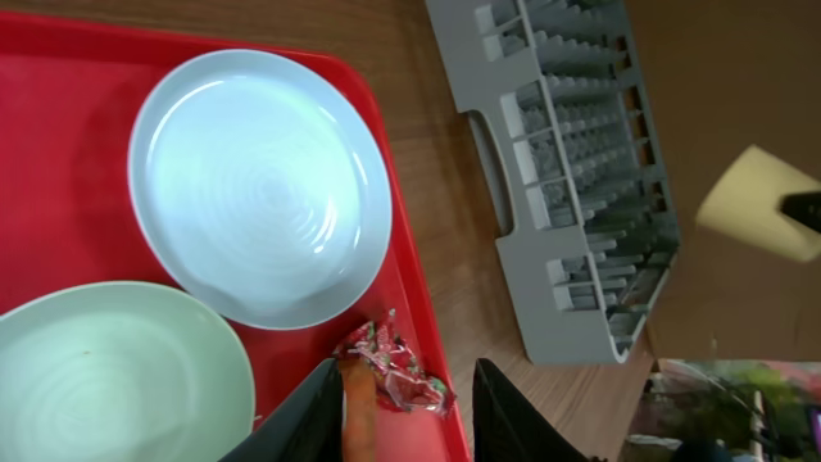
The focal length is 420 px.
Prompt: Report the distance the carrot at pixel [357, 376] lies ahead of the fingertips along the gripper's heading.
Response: Roughly 13.3 cm ahead of the tips.

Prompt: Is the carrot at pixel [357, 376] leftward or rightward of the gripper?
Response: Looks like left.

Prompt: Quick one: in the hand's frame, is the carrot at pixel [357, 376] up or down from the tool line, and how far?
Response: Shift 13.3 cm down.

